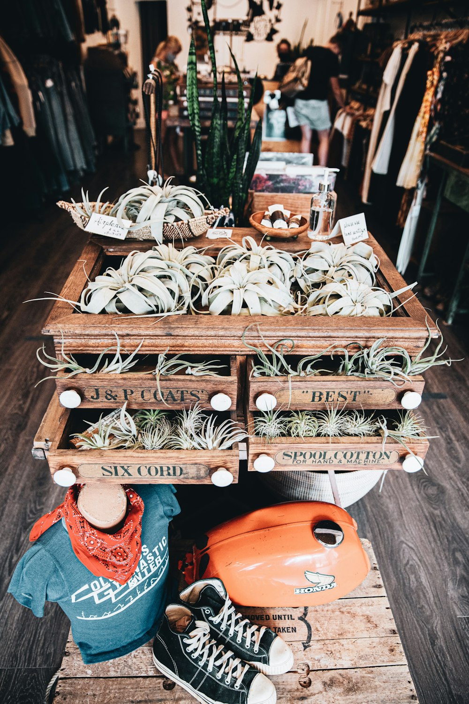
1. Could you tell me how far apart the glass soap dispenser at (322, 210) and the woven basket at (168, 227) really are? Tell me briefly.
I get 0.37 meters.
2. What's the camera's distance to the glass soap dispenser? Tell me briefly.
Looks like 1.51 meters.
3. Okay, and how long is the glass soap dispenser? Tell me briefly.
About 0.17 meters.
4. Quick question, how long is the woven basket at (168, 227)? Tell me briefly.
0.37 meters, roughly.
